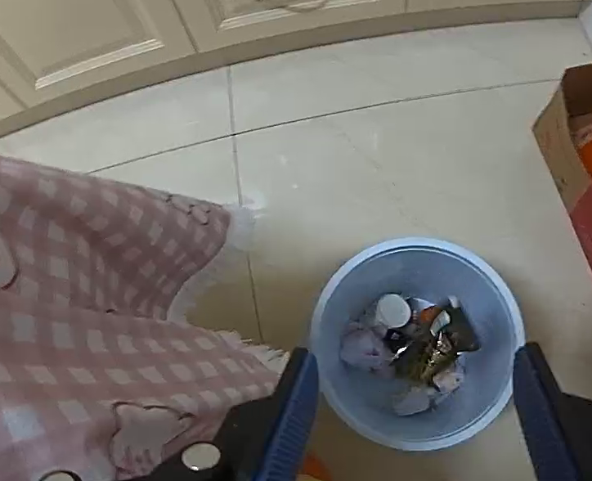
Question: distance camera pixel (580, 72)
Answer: 68.1 cm

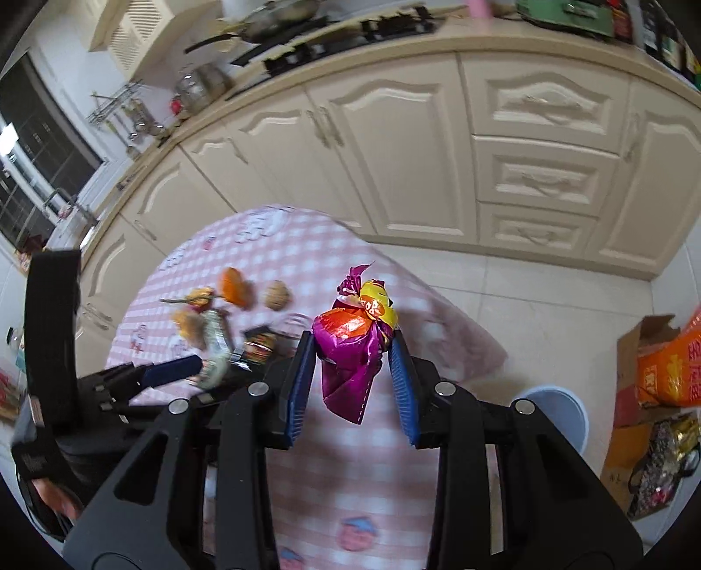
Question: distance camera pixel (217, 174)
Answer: 110.6 cm

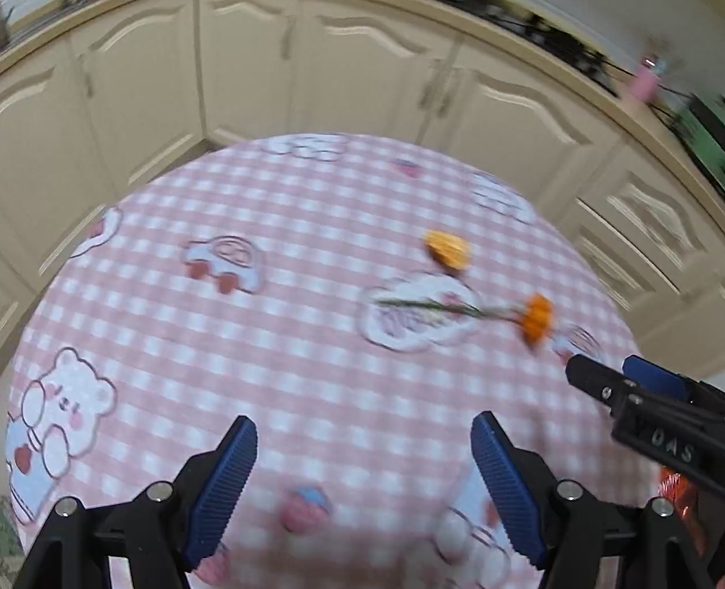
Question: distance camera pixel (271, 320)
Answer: 22.5 cm

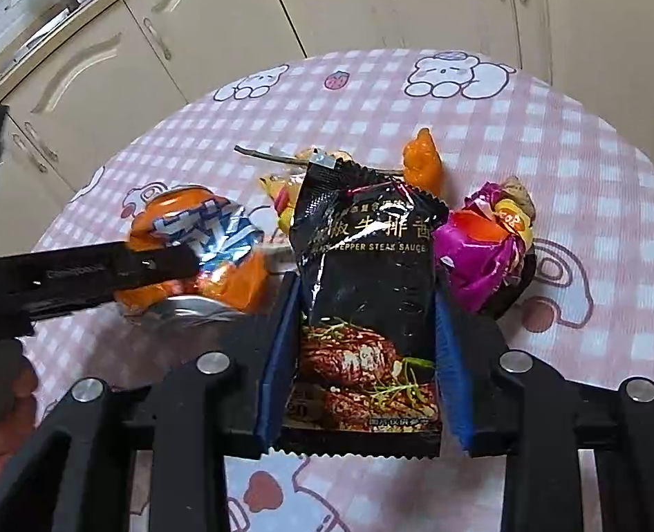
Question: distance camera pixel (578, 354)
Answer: 15.7 cm

